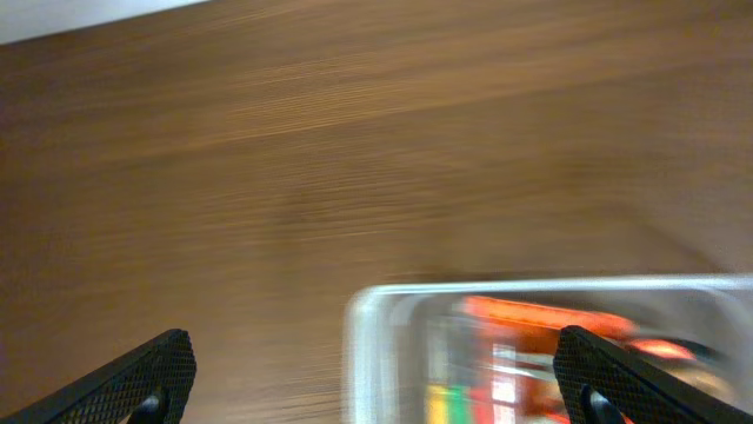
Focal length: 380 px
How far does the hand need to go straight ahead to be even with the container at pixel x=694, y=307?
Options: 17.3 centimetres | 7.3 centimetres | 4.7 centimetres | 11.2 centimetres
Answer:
17.3 centimetres
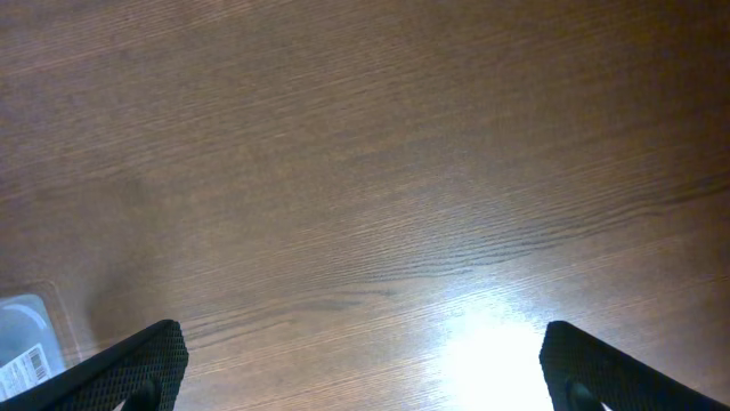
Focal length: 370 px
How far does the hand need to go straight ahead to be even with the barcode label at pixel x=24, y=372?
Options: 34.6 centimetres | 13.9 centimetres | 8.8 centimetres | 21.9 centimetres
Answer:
13.9 centimetres
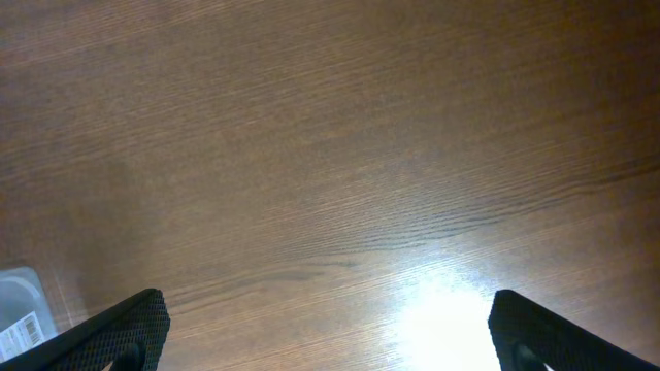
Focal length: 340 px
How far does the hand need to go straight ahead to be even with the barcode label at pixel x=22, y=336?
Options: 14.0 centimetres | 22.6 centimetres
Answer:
14.0 centimetres
